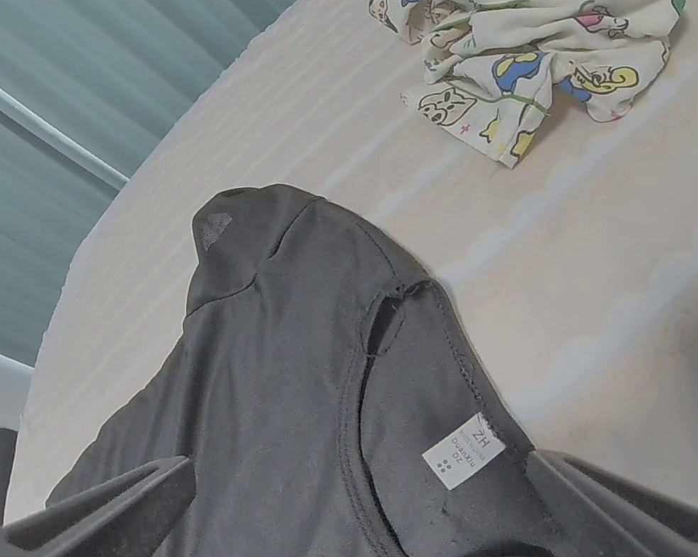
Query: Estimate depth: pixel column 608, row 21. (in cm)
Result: 15.8 centimetres
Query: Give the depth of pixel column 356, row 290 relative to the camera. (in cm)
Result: 21.6 centimetres
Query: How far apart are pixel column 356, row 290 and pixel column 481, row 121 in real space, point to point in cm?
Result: 14.2 centimetres
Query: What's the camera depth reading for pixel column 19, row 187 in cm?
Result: 126.6 centimetres
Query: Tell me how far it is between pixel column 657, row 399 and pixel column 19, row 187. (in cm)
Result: 201.3 centimetres
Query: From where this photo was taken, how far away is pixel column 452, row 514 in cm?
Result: 13.7 centimetres
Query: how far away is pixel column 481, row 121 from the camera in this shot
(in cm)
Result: 22.8 centimetres
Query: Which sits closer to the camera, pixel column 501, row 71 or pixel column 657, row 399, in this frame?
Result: pixel column 657, row 399
